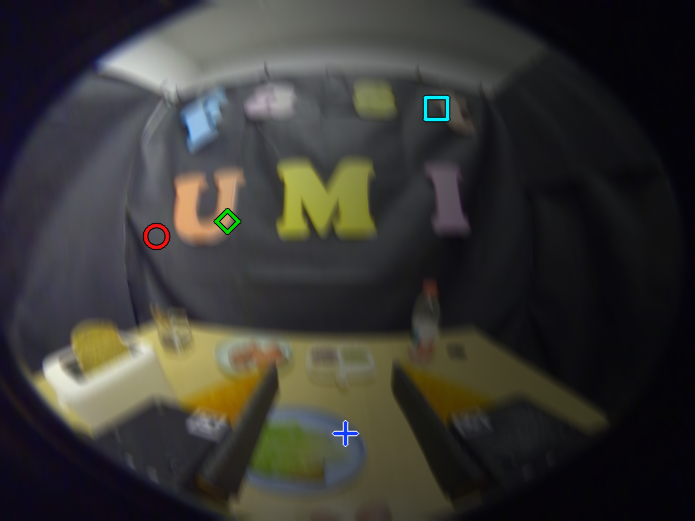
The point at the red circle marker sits 71.5 centimeters from the camera.
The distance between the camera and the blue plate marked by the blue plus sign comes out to 24.1 centimeters.
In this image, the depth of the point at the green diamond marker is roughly 78.9 centimeters.
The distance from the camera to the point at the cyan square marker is 79.5 centimeters.
